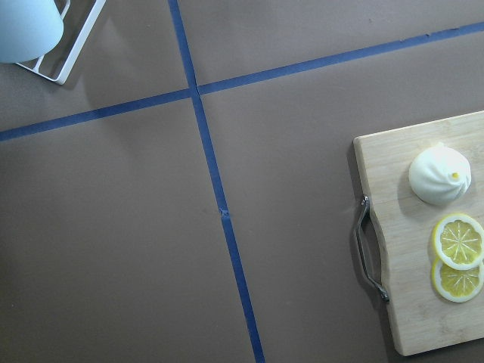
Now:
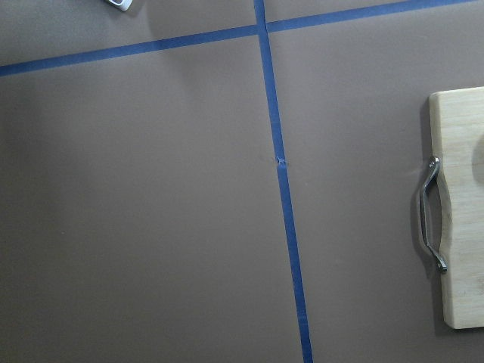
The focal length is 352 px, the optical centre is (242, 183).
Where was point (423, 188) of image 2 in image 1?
[358, 225]
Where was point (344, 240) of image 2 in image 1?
[292, 281]
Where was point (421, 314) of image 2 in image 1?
[373, 345]
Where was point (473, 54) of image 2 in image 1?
[387, 99]
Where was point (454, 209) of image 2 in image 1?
[387, 242]
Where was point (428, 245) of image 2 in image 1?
[369, 278]
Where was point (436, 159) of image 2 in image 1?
[366, 198]
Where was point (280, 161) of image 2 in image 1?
[224, 212]
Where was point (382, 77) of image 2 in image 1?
[309, 127]
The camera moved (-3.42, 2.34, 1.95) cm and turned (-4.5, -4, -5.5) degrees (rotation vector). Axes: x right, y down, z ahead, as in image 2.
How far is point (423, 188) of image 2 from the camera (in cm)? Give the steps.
Same point in image 1: (358, 225)
Lens distortion: small
With the camera's turn undone = (358, 225) rotated by (4.5, 4, 5.5) degrees = (382, 210)
Parallax in x = 382 - 423 = -41 px
Pixels from centre = 382 - 242 = 140 px
Depth = (focal length * move right - pixels from centre * move ahead) / parallax = (352 * (-3.42) - 140 * 1.95) / (-41) = (-1203.84 - 273) / (-41) = -1476.84 / (-41) = 36.0 cm
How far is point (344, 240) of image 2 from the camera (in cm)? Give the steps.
Same point in image 1: (292, 281)
Lens distortion: small
With the camera's turn undone = (292, 281) rotated by (4.5, 4, 5.5) degrees = (308, 258)
Parallax in x = 308 - 344 = -36 px
Pixels from centre = 308 - 242 = 66 px
Depth = (focal length * move right - pixels from centre * move ahead) / parallax = (352 * (-3.42) - 66 * 1.95) / (-36) = (-1203.84 - 128.7) / (-36) = -1332.54 / (-36) = 37.0 cm
